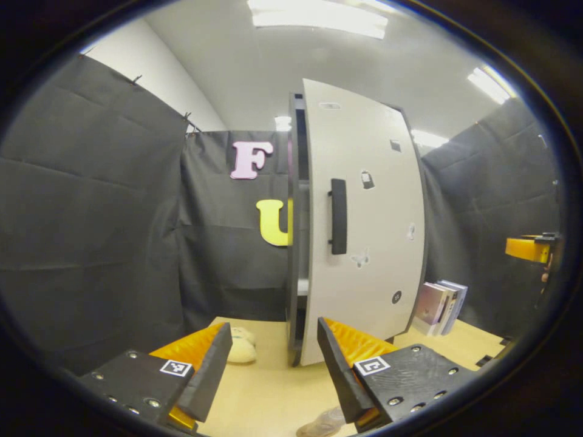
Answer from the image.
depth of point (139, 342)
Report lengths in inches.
21.4 inches.
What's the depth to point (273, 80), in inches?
81.3 inches.
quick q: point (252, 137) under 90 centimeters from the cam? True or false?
False.
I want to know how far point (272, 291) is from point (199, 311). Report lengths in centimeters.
49.9 centimeters.
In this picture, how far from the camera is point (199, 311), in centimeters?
98.8 centimeters.
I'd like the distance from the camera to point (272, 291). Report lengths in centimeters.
108.3 centimeters.
